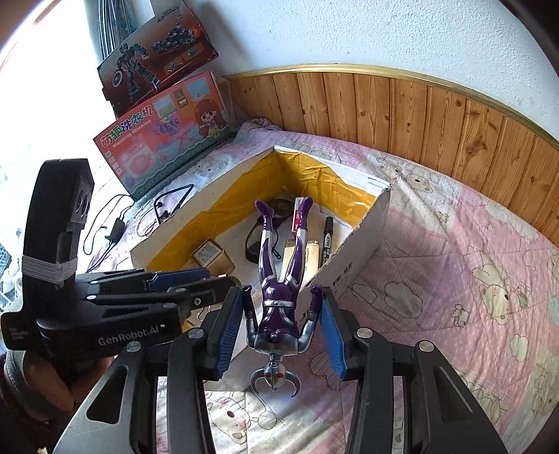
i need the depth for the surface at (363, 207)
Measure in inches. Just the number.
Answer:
11.7
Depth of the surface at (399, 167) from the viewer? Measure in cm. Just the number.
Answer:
43.8
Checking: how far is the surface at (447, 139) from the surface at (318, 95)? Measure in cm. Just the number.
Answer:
35.7
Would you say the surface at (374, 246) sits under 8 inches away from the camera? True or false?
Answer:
false
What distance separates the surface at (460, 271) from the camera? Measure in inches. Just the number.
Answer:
9.9
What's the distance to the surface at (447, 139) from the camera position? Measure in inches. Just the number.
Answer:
13.1
